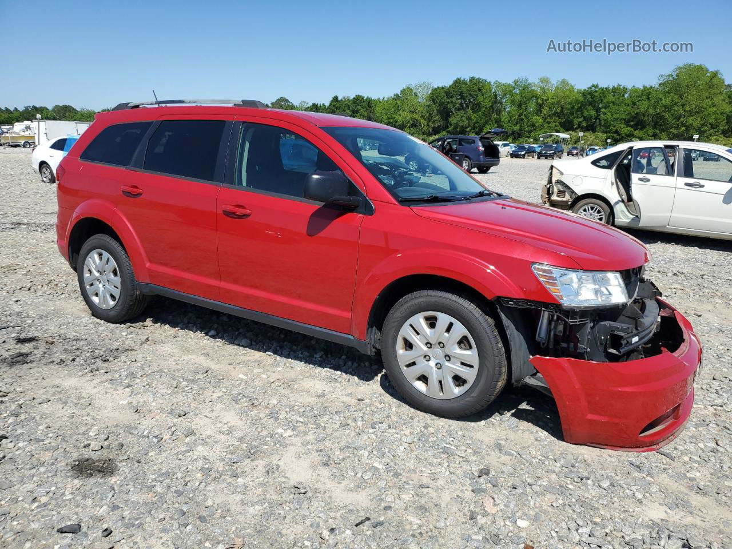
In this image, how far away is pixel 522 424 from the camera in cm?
372

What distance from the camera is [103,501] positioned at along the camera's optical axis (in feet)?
9.17

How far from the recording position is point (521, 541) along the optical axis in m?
2.65

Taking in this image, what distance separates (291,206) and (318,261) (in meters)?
0.46

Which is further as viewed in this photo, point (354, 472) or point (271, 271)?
point (271, 271)

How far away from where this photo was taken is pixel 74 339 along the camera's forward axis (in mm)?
4887

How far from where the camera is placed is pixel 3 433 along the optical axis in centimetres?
336

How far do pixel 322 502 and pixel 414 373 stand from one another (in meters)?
1.11

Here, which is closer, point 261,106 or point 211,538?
point 211,538

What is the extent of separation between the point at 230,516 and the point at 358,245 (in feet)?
5.88

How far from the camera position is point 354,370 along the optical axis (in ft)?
14.7

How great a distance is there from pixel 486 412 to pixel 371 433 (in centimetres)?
85

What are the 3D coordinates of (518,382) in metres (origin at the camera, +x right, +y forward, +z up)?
(0.91, 3.42, -0.64)

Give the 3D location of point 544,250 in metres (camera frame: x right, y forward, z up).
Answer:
(1.02, 3.29, 0.14)

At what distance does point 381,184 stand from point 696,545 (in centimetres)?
263

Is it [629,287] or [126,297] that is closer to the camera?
[629,287]

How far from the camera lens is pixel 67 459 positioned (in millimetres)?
3141

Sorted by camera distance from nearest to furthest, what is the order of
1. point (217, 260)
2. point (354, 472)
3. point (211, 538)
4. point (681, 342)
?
1. point (211, 538)
2. point (354, 472)
3. point (681, 342)
4. point (217, 260)

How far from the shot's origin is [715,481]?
3160 mm

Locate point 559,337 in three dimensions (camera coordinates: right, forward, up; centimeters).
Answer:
(113, 337, -37)

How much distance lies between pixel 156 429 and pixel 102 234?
2.33 meters

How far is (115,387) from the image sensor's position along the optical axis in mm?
4047

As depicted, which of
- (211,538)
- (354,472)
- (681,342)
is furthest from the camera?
(681,342)
